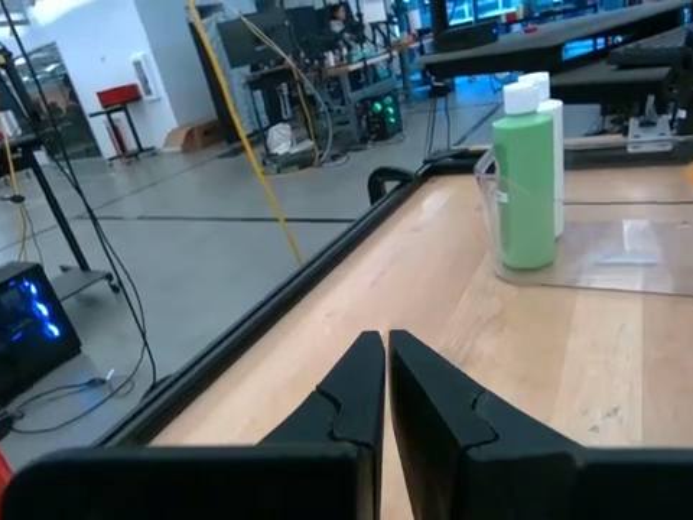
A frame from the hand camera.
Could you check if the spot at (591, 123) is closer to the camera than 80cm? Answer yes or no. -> No
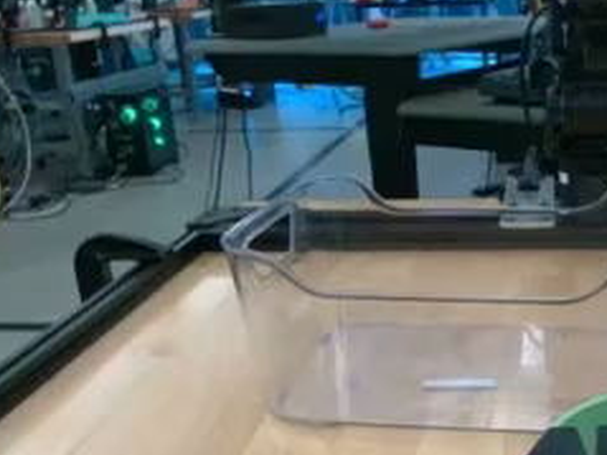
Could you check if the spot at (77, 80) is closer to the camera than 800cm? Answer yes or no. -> Yes
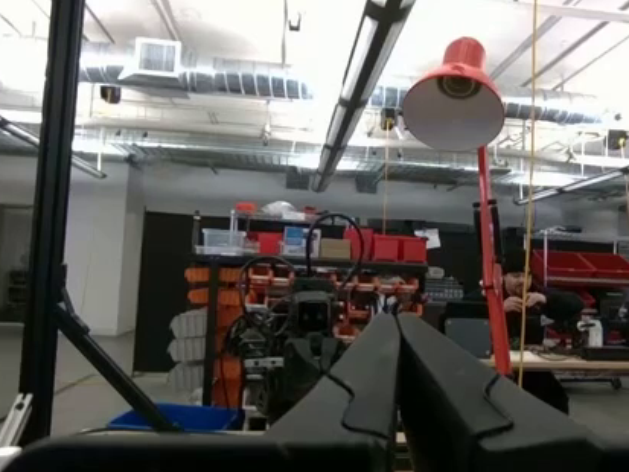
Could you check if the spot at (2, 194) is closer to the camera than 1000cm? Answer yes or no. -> Yes
